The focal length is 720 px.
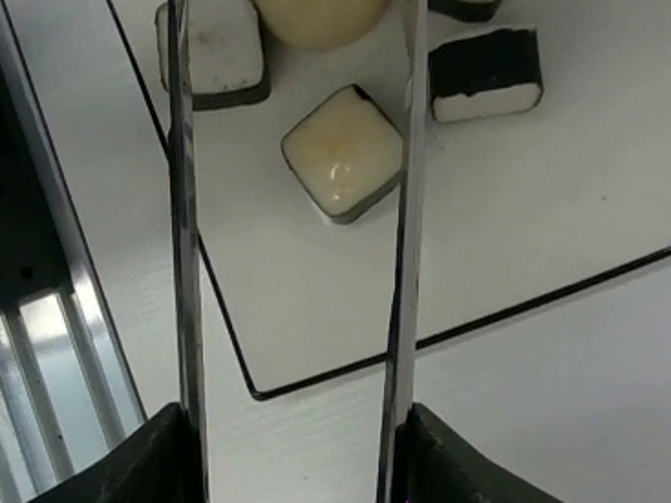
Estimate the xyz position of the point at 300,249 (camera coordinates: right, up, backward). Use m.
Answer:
(-0.015, 0.000, -0.305)

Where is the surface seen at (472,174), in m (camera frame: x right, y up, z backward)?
(0.056, 0.031, -0.300)

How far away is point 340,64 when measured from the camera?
30.9cm

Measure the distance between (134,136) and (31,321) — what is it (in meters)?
0.099

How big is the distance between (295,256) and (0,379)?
15.5 cm

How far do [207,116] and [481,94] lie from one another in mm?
118

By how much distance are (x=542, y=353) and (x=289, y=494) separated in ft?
0.410

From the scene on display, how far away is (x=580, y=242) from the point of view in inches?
11.41

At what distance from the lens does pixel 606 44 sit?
0.297 m

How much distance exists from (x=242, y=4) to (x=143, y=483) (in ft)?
0.763

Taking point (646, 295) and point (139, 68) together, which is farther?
point (139, 68)

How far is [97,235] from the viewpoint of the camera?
0.328 metres

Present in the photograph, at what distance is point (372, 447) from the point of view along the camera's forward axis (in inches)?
12.02

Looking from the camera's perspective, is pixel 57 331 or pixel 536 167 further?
pixel 57 331

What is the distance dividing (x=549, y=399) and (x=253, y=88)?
17.7cm

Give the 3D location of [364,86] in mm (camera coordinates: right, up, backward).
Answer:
(12, 68, -308)

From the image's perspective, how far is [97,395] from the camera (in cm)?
32.1

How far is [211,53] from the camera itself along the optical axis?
0.293 metres

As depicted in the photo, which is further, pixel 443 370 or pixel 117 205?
pixel 117 205

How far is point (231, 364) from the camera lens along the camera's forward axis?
31.5 centimetres

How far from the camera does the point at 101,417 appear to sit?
32.0 cm
